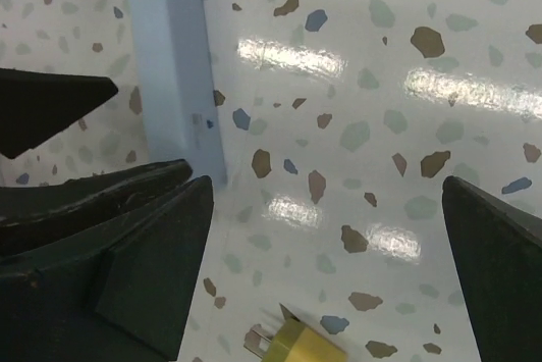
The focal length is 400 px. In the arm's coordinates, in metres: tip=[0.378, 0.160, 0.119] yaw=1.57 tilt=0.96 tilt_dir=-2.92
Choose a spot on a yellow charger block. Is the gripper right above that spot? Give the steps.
Yellow charger block: at (297, 352)
Going straight down, the gripper lands at: (377, 175)
Gap right in the picture ≈ -0.044 m
Gap up in the picture ≈ -0.103 m
Picture right, in the arm's axes = (cos(yaw), sin(yaw)) = (cos(1.57), sin(1.57)) = (0.001, 1.000)
Picture up, in the arm's axes = (-sin(yaw), cos(yaw)) = (-1.000, 0.001)
Move = gap right × picture right + gap up × picture up = -0.044 × (0.001, 1.000) + (-0.103) × (-1.000, 0.001) = (0.103, -0.044) m
Target = tip + move = (0.378, 0.160) + (0.103, -0.044) = (0.481, 0.116) m
Distance to move = √(0.103² + (-0.044)²) = 0.112 m
Lined up (within 0.02 m)? 0.112 ≥ 0.02, so no
